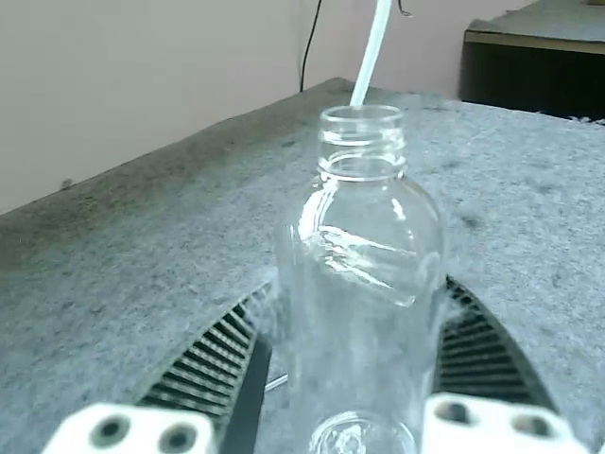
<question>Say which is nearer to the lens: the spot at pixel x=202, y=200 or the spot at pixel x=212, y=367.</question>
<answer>the spot at pixel x=212, y=367</answer>
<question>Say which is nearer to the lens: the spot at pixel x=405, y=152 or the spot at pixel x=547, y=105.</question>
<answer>the spot at pixel x=405, y=152</answer>
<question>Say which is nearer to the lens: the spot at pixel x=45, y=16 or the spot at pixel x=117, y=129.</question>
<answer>the spot at pixel x=45, y=16</answer>
